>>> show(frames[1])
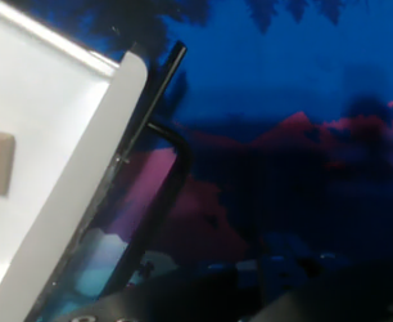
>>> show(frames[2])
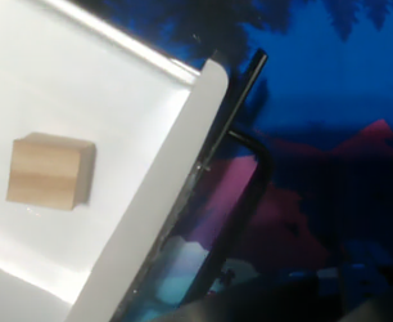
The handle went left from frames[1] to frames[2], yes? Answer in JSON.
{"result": "no"}
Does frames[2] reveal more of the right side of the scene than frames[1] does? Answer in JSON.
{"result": "no"}
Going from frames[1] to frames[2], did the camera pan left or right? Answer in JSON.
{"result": "left"}
